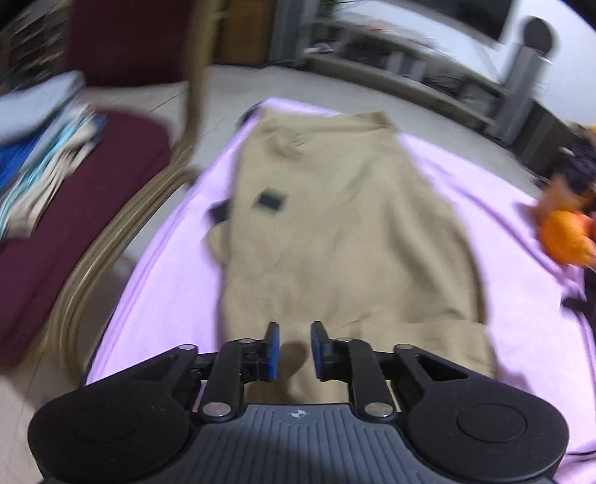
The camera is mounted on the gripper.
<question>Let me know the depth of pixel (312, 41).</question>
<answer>162.6 centimetres</answer>
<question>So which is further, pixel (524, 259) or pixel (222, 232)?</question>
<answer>pixel (524, 259)</answer>
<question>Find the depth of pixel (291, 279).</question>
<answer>25.8 centimetres</answer>
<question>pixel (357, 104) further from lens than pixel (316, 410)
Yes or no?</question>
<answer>yes</answer>
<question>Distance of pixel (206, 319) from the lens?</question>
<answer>24.0 centimetres</answer>
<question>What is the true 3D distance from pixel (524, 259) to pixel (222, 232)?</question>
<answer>49.1 centimetres</answer>
